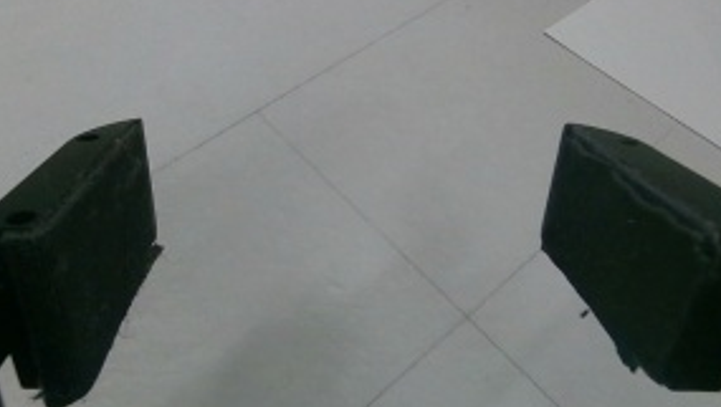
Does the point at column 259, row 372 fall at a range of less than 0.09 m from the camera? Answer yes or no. no
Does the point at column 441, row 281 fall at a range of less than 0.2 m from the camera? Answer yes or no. yes
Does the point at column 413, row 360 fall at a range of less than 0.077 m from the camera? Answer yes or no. no
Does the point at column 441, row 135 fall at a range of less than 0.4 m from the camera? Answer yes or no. yes
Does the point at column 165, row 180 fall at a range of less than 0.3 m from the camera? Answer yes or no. yes
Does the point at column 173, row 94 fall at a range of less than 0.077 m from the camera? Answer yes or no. no
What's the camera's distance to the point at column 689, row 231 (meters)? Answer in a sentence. The z-distance from the camera to the point at column 689, row 231 is 0.076 m.
